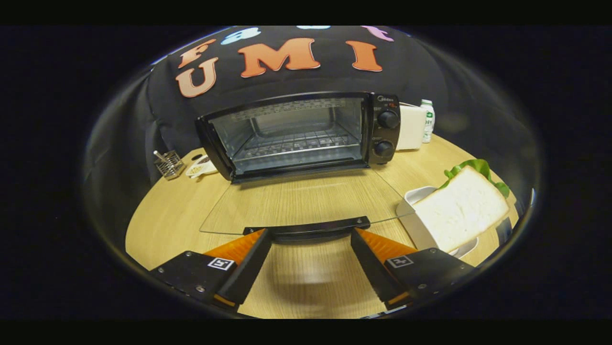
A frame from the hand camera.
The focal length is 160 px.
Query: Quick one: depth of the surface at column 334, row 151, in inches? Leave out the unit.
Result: 13.1
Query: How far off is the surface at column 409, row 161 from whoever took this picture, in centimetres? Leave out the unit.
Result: 33.8
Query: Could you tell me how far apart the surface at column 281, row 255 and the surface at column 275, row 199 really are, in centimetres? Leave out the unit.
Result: 12.8
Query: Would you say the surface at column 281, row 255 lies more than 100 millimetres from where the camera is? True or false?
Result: true
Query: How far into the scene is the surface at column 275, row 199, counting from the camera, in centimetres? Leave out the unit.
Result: 29.6
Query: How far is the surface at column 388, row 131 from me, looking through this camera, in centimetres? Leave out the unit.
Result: 25.6
